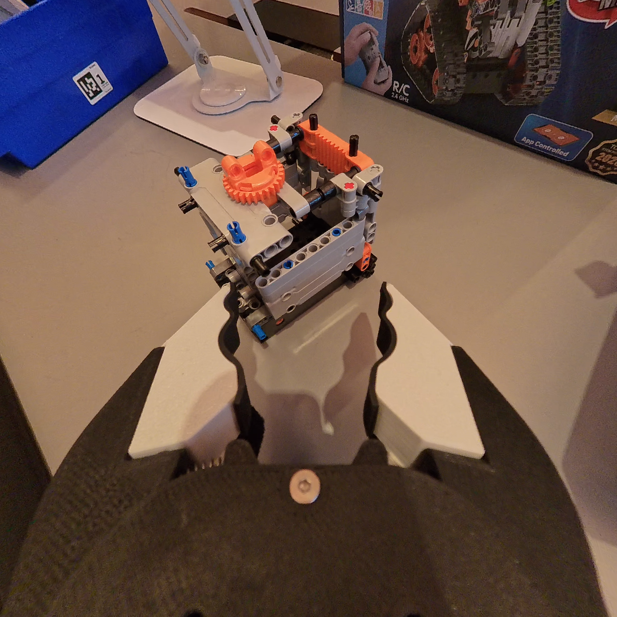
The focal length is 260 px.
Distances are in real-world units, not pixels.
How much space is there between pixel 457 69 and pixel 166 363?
1.124 feet

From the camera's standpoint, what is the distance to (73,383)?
0.194 meters

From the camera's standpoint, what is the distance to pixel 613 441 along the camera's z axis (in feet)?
0.478

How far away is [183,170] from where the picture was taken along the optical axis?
13.0 cm

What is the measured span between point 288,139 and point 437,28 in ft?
0.727

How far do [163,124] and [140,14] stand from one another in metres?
0.168

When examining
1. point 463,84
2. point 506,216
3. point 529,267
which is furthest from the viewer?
point 463,84

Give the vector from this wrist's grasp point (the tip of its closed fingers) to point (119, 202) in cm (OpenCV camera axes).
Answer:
(-20.4, -9.9, 12.7)

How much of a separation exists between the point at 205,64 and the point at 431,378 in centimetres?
49.1

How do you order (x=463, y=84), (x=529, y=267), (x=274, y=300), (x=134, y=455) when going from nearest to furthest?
1. (x=134, y=455)
2. (x=274, y=300)
3. (x=529, y=267)
4. (x=463, y=84)

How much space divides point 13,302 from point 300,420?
0.281 metres

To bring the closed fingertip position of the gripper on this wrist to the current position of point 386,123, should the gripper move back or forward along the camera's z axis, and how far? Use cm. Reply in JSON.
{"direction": "forward", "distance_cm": 13.9}

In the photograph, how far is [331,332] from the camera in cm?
19.2

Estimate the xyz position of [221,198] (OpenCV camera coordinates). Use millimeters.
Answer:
(-43, -55, 130)

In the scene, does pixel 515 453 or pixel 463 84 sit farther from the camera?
pixel 463 84

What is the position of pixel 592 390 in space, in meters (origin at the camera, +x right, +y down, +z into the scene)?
(0.173, 0.050, 0.158)

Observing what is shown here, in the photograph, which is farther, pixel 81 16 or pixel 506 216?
pixel 81 16

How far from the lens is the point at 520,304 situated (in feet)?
0.609

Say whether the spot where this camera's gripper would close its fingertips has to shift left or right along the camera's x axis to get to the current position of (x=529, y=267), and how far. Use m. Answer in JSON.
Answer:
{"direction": "right", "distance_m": 0.168}

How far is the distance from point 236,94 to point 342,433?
40.3 centimetres

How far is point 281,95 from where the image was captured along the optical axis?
1.085 ft

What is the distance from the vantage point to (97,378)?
195 millimetres

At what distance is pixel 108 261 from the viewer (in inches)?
9.63

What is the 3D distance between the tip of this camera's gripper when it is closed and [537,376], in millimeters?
156

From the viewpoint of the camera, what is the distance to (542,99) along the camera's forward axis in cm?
21.6

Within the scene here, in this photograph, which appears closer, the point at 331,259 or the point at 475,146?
the point at 331,259

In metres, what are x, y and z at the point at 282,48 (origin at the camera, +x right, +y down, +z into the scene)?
(-0.039, -0.395, 0.393)
